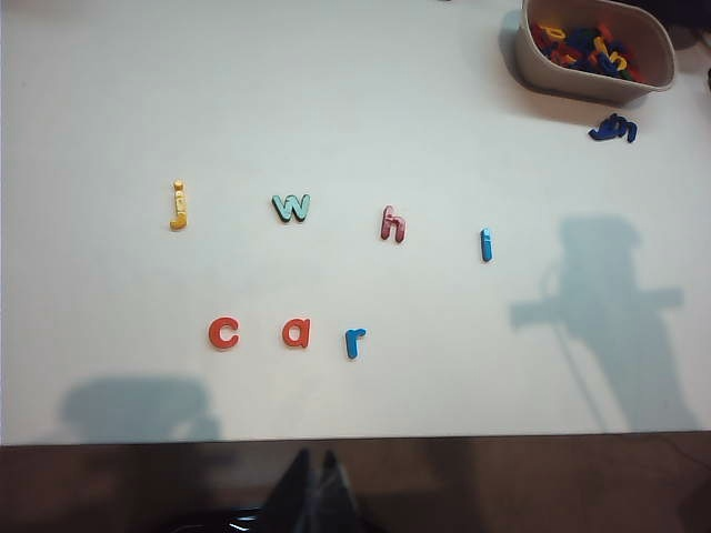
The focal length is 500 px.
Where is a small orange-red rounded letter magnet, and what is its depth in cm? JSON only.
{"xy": [297, 322], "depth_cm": 41.5}
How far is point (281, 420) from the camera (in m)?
0.390
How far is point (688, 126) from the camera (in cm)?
61.2
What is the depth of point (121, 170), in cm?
41.9
